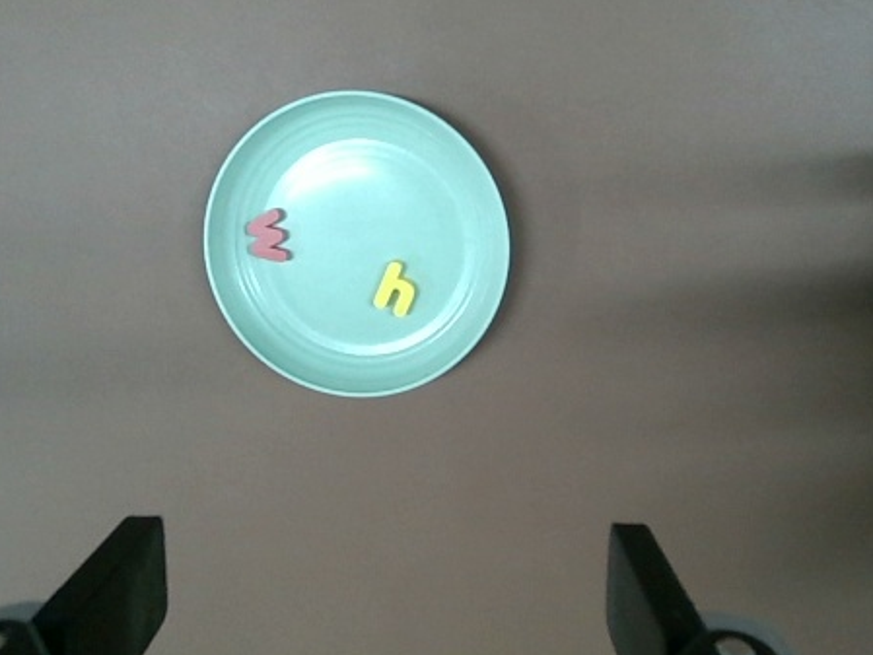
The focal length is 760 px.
In image terms, is the round pale mint-green plate at pixel (x=358, y=181) left of the end effector?
Answer: yes
Estimate the vertical offset, in the gripper's own frame, from the end-effector axis to the round pale mint-green plate at pixel (x=358, y=181). I need it in m.
Answer: 0.095 m up
Quick check: fingertips to the round pale mint-green plate at pixel (x=358, y=181), along the approach axis, how far? I need it in m.
Answer: ~0.344 m
